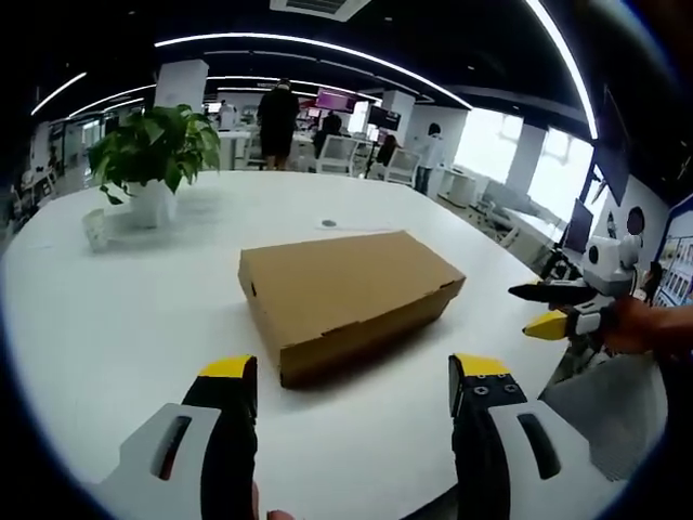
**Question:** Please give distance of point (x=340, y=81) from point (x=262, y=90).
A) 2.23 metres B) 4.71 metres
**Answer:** A

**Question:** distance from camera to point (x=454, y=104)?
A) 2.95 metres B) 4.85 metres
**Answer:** B

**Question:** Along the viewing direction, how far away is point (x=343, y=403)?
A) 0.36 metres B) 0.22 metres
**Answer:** B

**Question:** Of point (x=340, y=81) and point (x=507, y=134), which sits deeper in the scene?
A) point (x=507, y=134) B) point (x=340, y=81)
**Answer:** B

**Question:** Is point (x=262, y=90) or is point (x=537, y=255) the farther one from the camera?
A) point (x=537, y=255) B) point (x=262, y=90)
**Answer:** B

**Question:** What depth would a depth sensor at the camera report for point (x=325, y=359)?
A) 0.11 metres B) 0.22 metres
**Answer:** B

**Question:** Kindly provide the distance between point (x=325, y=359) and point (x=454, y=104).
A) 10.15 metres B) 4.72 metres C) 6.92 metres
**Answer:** C

